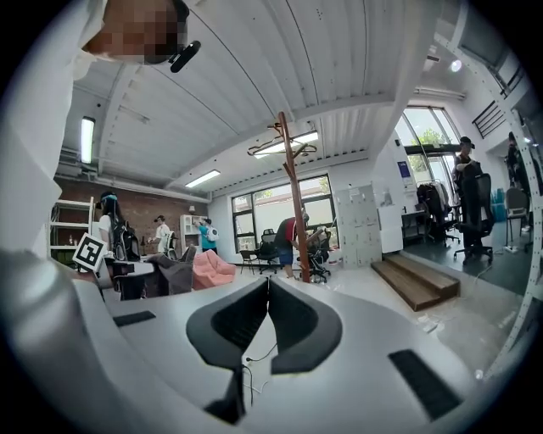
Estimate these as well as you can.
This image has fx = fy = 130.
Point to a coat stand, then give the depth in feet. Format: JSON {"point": [297, 203], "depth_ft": 1.8}
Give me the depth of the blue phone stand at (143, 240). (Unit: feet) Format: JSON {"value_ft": null}
